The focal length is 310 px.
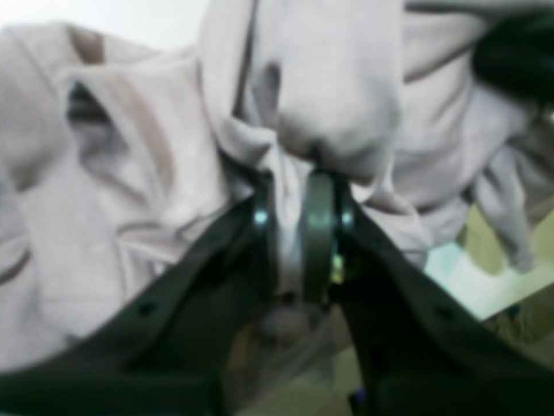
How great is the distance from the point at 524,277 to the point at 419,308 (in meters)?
0.224

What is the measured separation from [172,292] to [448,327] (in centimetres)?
5.6

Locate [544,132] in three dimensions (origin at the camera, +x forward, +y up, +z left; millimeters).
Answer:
(139, 35, -125)

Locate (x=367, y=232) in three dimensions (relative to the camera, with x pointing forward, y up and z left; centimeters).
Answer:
(8.7, -0.7, -2.6)

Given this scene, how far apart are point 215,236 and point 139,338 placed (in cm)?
3.7

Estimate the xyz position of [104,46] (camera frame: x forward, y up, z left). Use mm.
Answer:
(118, 59, 63)

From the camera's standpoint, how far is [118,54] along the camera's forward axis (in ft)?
0.390

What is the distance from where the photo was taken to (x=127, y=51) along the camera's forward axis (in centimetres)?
12.0

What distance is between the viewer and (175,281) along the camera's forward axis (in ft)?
0.234

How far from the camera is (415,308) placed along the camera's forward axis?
59mm

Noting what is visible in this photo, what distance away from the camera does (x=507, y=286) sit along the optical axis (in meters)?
0.214

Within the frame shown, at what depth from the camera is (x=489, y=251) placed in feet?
0.661

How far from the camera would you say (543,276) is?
22.8cm

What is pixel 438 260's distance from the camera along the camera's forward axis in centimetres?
19.0

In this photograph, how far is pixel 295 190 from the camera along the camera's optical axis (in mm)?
105
